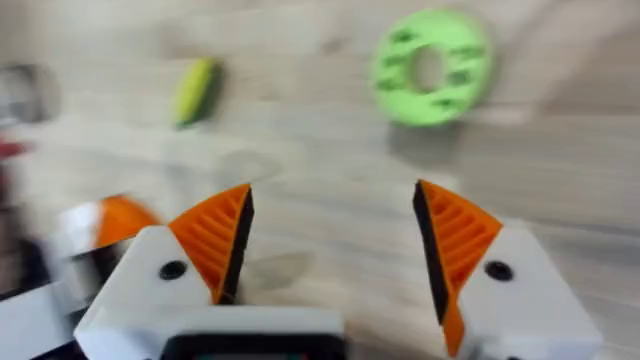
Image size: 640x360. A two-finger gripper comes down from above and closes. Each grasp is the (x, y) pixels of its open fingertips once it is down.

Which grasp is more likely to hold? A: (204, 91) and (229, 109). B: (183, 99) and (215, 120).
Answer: B

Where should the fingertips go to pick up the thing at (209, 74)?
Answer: [[193, 56], [228, 82]]

